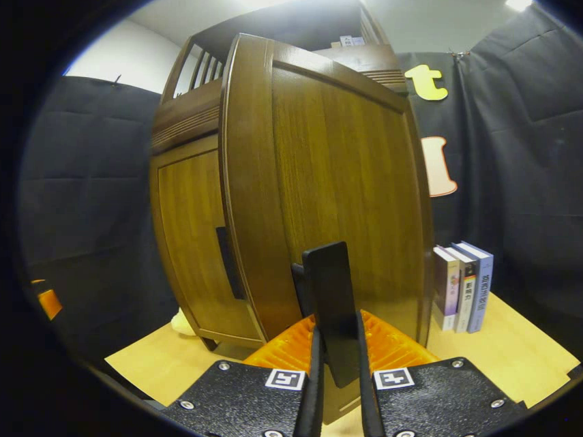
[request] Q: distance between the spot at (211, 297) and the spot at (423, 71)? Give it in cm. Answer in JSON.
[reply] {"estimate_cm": 139.3}
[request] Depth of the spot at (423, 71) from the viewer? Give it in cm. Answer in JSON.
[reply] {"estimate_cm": 74.3}
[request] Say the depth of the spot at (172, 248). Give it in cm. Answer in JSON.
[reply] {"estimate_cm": 42.4}
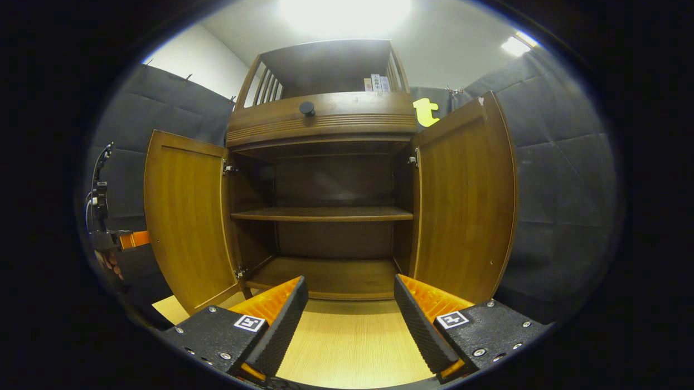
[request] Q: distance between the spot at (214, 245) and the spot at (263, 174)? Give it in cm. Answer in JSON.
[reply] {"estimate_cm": 37.3}
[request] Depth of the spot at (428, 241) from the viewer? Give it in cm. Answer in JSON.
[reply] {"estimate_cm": 35.7}
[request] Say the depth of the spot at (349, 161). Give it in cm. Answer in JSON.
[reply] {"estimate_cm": 71.9}
